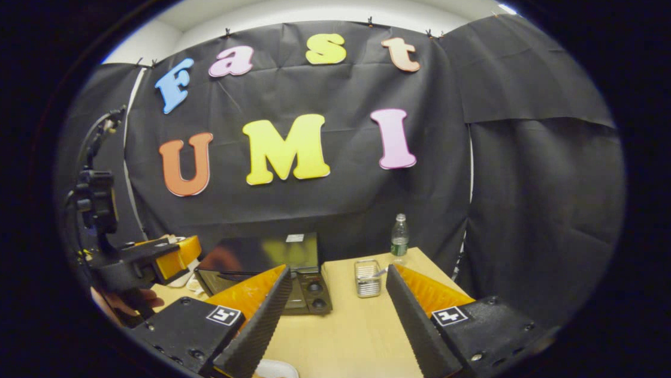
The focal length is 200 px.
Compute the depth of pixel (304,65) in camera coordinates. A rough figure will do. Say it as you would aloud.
Seven hundred ten millimetres
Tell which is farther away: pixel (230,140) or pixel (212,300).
Pixel (230,140)
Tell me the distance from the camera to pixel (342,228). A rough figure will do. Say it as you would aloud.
Eight hundred one millimetres
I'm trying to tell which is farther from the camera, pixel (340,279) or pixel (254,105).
Pixel (254,105)
